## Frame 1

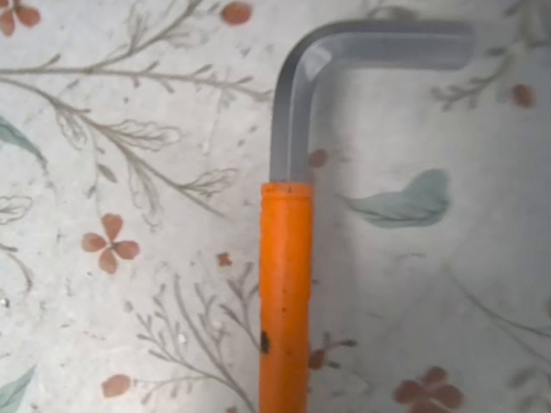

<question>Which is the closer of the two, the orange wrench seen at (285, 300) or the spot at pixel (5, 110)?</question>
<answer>The closer one is the orange wrench seen at (285, 300).</answer>
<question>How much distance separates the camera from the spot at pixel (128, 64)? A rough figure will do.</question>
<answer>It's 11 centimetres away.</answer>
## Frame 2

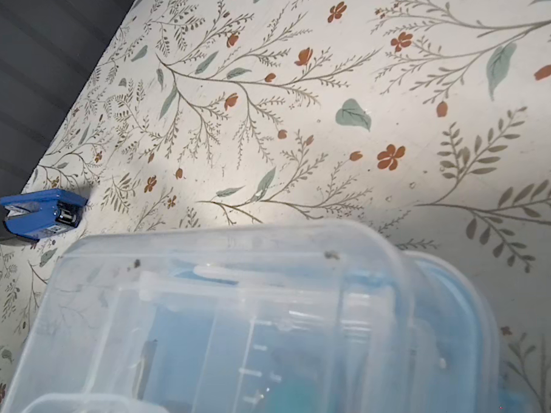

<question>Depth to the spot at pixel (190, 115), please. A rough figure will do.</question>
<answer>40 centimetres.</answer>
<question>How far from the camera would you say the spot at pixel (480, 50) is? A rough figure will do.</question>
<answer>24 centimetres or so.</answer>
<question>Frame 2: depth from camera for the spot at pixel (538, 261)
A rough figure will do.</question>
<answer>17 centimetres.</answer>
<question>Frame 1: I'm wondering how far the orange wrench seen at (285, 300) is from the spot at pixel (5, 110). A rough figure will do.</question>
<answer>About 9 centimetres apart.</answer>
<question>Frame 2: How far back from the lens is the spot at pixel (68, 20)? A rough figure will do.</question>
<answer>Roughly 61 centimetres.</answer>
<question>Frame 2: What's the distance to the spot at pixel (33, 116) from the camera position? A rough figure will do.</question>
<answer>About 62 centimetres.</answer>
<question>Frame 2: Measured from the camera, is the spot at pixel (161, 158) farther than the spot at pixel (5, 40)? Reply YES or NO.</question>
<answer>NO</answer>
